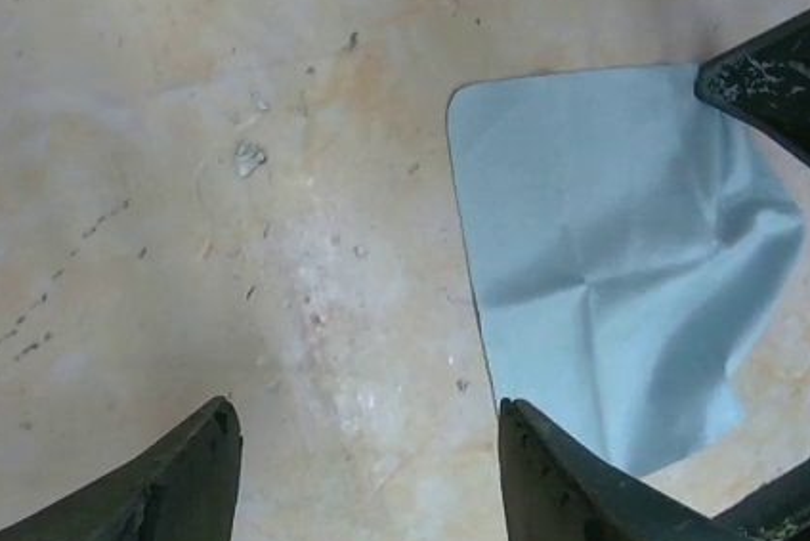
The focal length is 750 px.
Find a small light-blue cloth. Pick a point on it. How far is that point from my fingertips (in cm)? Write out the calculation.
Where the fingertips would meet: at (369, 420), depth ~ 14.9 cm
Small light-blue cloth: at (633, 232), depth ~ 24.6 cm
Forward = object depth - fingertip depth = 24.6 - 14.9 = 9.7 cm
Right of the fingertips ~ 8.8 cm
Down from the fingertips ~ -5.0 cm
Distance = sqrt(forward**2 + right**2 + down**2) = sqrt(9.7**2 + 8.8**2 + (-5.0)**2) = 14.0 cm
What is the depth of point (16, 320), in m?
0.17
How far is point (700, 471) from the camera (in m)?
0.27
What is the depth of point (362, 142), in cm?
20.3
